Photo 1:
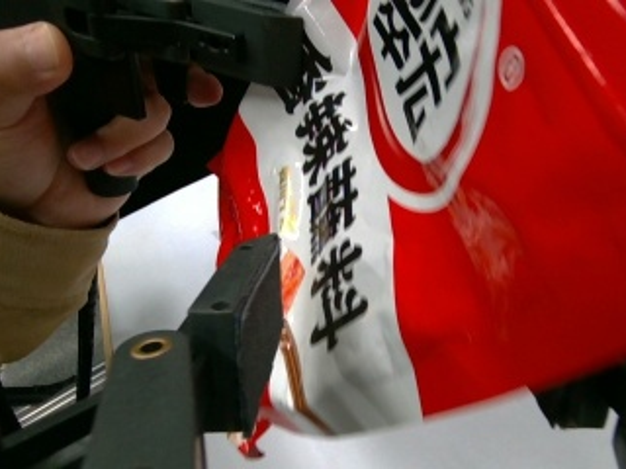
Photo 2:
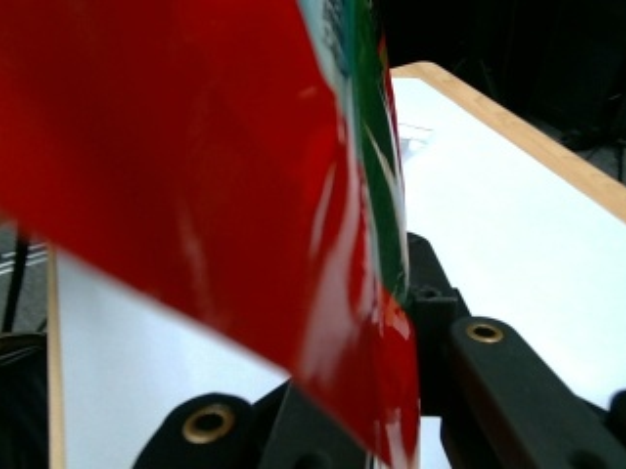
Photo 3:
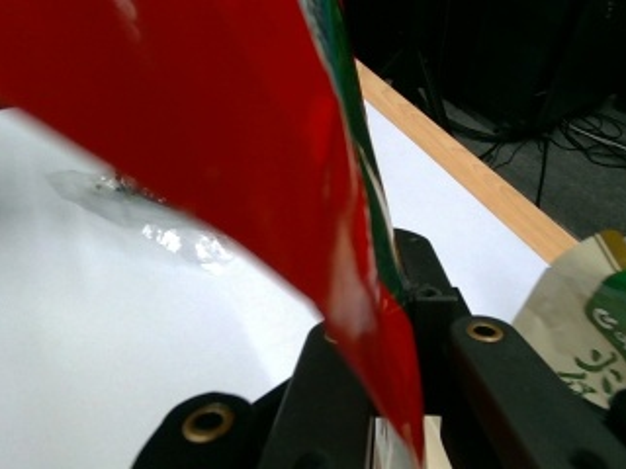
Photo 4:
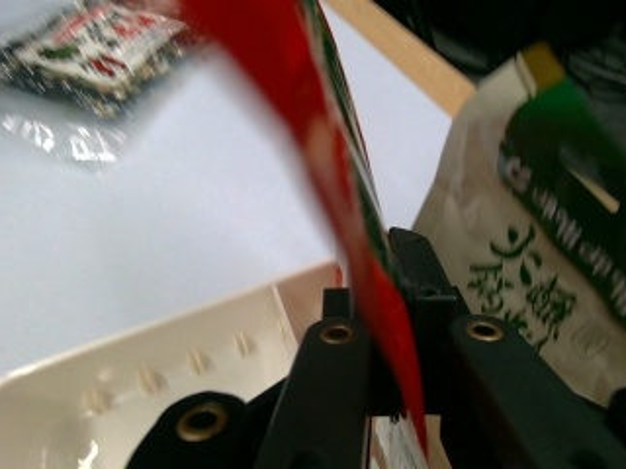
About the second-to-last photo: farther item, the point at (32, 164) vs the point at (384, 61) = the point at (384, 61)
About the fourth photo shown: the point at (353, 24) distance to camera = 48.1 cm
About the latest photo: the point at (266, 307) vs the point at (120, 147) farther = the point at (120, 147)
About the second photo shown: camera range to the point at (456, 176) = 45.9 cm
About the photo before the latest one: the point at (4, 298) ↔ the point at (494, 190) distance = 50.5 cm
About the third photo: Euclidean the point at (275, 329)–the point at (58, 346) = 16.9 cm
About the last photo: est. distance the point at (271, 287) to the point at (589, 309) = 14.1 cm
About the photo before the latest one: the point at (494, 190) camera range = 49.8 cm
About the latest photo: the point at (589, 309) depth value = 12.9 cm
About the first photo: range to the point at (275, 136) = 16.2 cm
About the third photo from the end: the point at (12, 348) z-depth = 45.0 cm
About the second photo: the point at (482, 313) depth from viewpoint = 33.5 cm
